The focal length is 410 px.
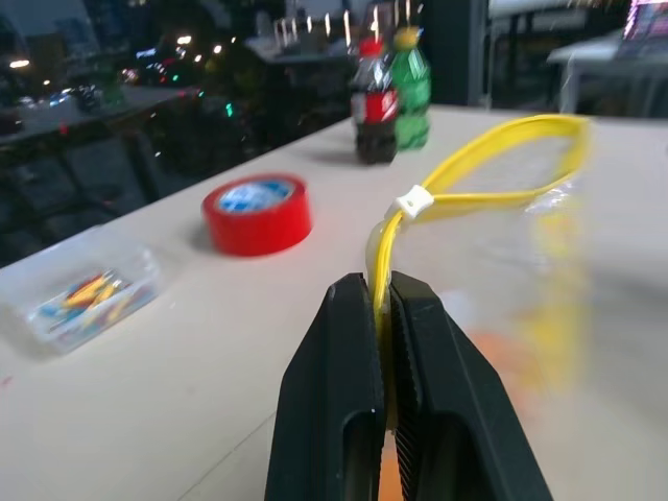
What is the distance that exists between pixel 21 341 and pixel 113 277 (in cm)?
8.2

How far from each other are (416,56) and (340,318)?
0.563 metres

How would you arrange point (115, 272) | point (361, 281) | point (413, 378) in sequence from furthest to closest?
point (115, 272) > point (361, 281) > point (413, 378)

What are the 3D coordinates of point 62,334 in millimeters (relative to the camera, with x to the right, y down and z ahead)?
(-207, 57, 312)

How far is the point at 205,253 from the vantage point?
414 millimetres

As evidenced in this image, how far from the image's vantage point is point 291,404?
63 millimetres

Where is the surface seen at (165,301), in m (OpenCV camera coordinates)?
(-0.144, 0.036, 0.352)

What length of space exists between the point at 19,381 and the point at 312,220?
0.929 feet

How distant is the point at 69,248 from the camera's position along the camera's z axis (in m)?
0.427

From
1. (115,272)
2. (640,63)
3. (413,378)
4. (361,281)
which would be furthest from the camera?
(640,63)

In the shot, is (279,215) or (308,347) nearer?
(308,347)

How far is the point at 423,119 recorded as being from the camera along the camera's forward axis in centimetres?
57.7

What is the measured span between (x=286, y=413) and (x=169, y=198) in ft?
1.737

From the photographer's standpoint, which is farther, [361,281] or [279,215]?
[279,215]

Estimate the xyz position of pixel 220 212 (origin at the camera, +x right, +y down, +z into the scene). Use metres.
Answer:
(-0.107, -0.044, 0.390)

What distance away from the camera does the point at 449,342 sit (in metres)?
0.068

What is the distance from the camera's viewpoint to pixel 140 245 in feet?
1.392

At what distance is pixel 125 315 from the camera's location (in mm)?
337

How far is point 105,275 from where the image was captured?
1.219 ft

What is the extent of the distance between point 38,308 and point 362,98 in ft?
1.350

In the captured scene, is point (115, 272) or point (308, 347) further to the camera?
point (115, 272)

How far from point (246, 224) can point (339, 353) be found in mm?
335

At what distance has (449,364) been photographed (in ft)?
0.211
